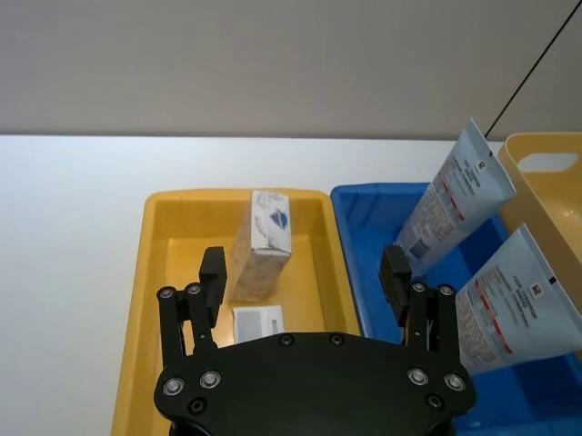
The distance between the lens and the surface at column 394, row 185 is 39.0cm.
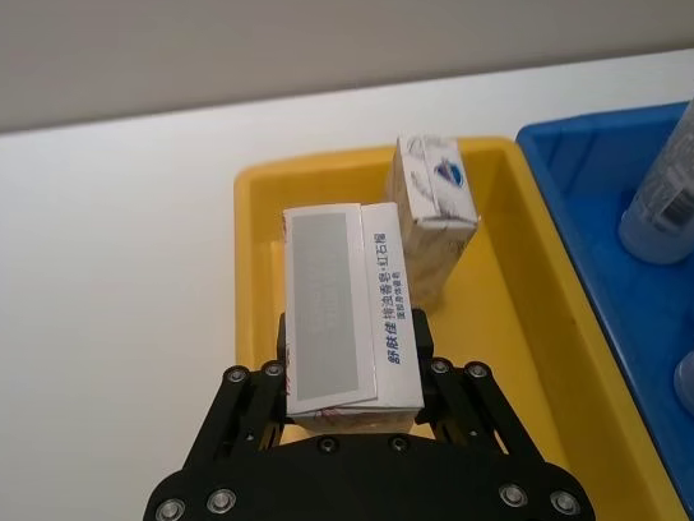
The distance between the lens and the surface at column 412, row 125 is 43.5cm.
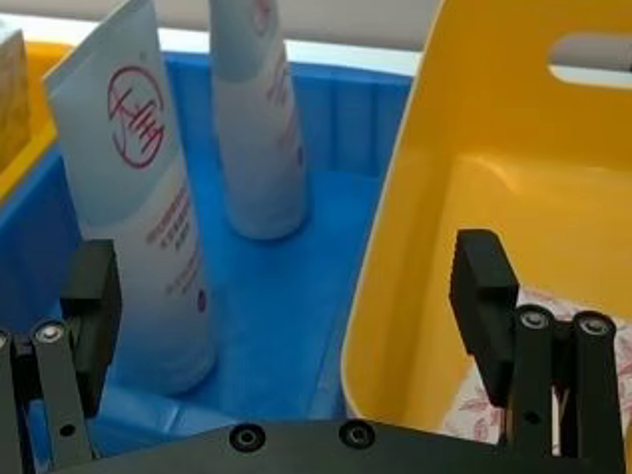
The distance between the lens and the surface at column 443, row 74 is 39.3cm.
